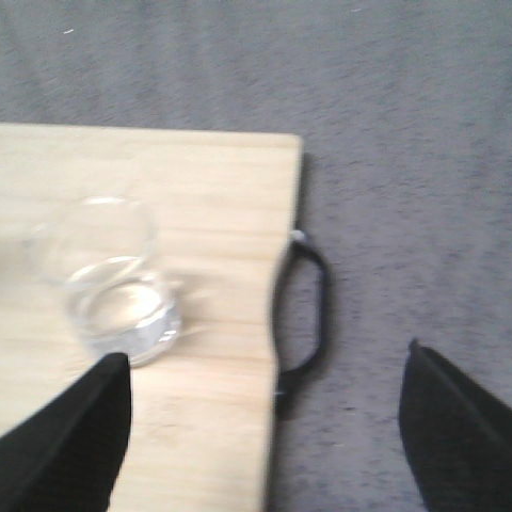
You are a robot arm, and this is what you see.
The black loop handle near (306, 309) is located 15.0 centimeters from the end effector's fingertips.
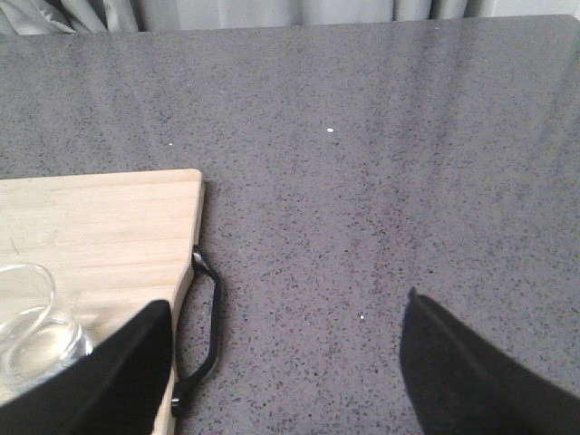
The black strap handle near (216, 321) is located 16.9 centimeters from the end effector's fingertips.
